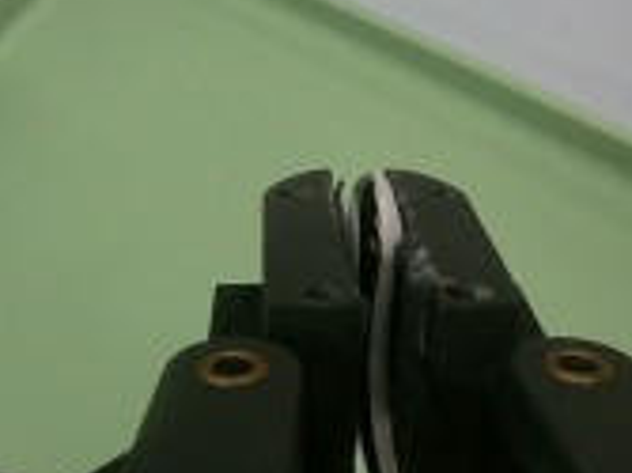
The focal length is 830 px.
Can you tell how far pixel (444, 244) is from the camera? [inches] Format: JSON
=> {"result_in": 3.6}
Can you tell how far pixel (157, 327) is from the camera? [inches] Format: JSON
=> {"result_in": 10.0}
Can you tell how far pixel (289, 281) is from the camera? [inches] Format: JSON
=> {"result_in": 3.4}
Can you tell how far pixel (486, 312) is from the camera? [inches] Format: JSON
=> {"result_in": 3.1}
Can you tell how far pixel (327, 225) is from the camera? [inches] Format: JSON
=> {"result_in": 3.9}
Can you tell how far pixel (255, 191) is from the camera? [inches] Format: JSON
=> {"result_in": 10.5}
